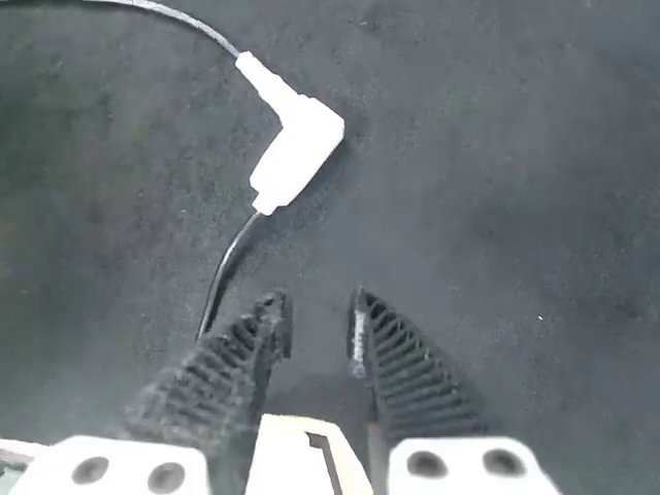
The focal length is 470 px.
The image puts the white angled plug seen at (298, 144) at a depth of 0.21 m.
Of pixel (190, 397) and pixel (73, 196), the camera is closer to pixel (190, 397).
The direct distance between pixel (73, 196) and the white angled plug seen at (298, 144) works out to 0.12 m.
